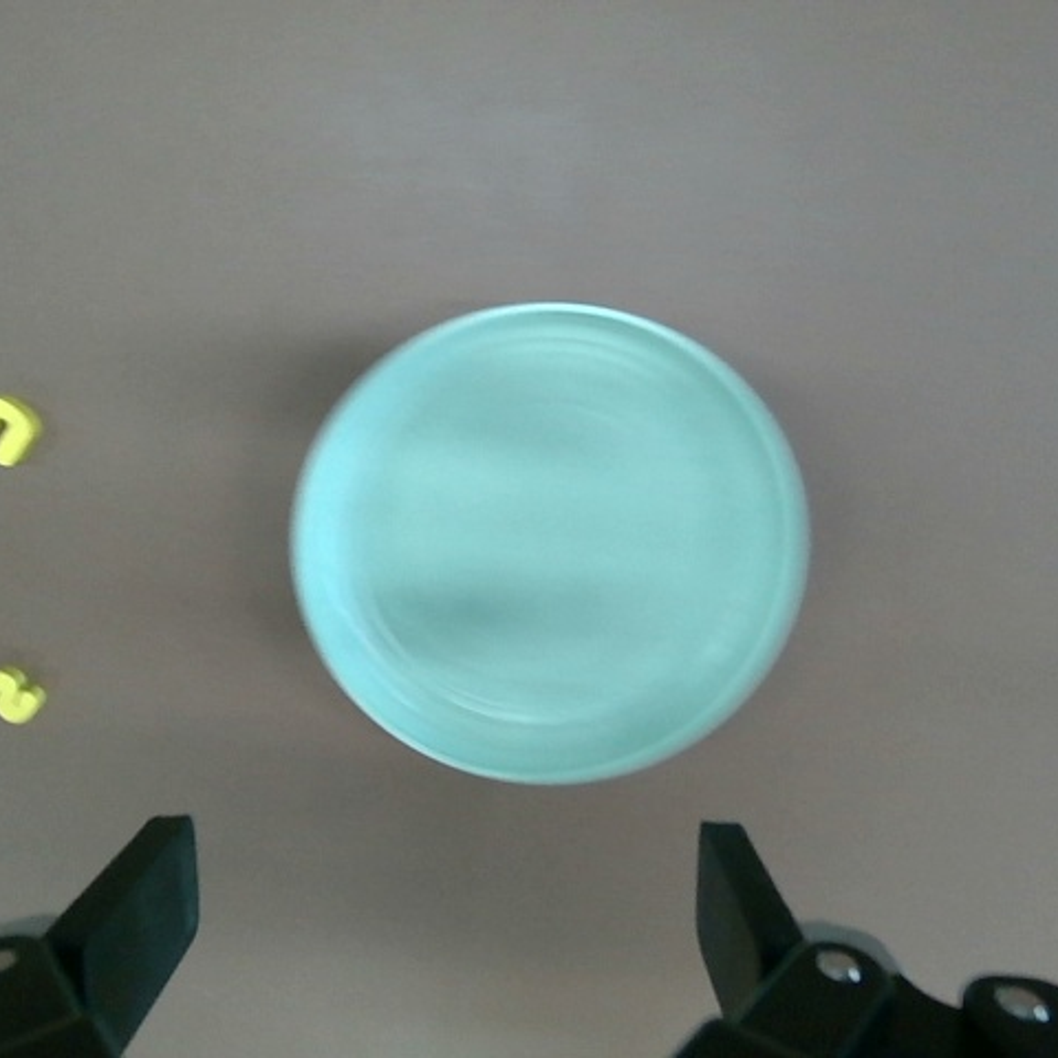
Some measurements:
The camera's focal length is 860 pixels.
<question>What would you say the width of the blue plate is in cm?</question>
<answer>It measures about 20.0 centimetres.</answer>
